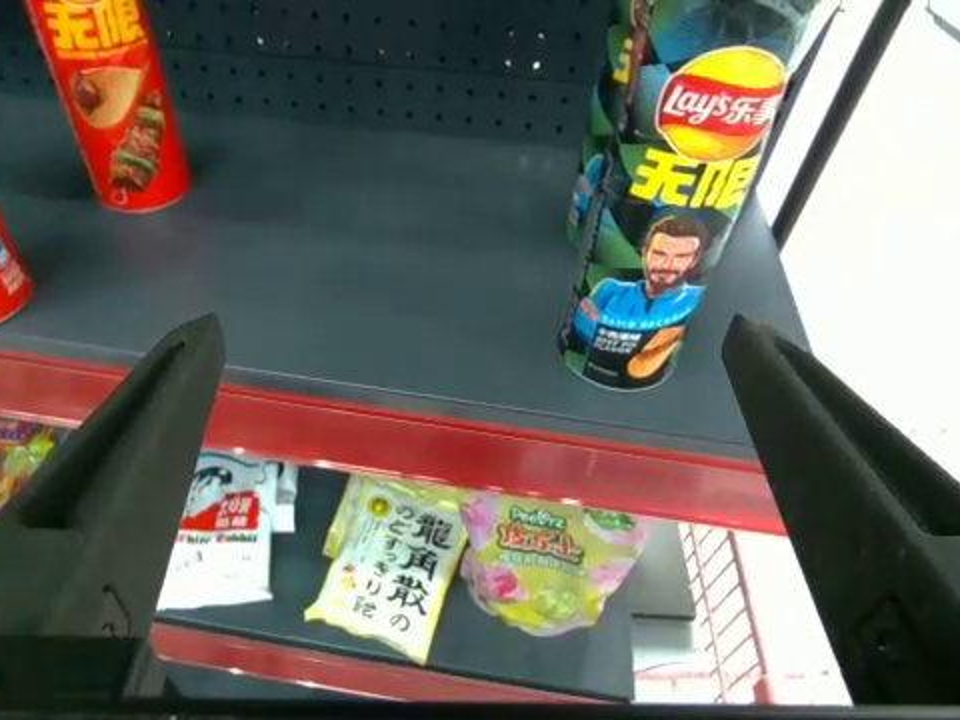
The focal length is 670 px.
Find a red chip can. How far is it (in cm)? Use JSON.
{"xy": [123, 139], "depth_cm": 43.2}
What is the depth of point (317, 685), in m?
0.684
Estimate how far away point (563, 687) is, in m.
0.638
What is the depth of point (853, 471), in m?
0.087
